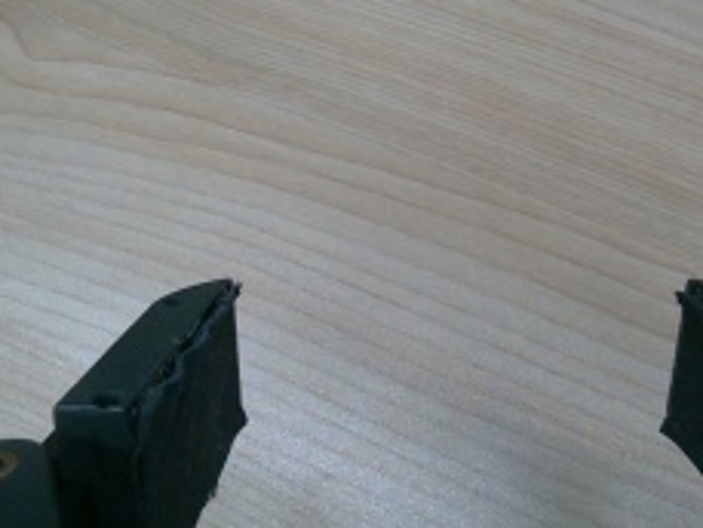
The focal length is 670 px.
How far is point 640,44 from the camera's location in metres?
0.197

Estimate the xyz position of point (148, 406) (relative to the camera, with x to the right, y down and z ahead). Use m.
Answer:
(-0.020, 0.014, 0.068)

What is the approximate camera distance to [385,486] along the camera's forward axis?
132 millimetres

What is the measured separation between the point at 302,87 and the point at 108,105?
5.5 cm

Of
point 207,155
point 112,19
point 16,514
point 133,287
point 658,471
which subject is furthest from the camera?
point 112,19

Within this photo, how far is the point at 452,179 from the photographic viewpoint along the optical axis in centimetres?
17.4

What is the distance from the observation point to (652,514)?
12.5cm

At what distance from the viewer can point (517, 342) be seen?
0.147 meters

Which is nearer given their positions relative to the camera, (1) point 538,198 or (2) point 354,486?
(2) point 354,486

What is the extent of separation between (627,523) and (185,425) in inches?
3.61

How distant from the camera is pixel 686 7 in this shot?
0.674 ft

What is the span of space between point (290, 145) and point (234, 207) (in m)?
0.024

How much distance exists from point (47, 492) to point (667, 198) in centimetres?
15.5

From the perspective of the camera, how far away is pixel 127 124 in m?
0.192

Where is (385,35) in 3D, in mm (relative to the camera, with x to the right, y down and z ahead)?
(11, -70, 206)

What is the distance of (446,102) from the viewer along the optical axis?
189 millimetres

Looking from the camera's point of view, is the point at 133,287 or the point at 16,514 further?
the point at 133,287

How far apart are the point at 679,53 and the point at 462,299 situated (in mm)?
109

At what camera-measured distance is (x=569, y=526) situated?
12.5cm

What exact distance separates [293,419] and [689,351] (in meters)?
0.082

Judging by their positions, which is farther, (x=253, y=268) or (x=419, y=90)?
(x=419, y=90)

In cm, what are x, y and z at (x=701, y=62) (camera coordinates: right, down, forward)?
(10.4, -6.0, 19.1)

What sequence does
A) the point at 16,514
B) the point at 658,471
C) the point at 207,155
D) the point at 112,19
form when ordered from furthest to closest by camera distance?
the point at 112,19
the point at 207,155
the point at 658,471
the point at 16,514
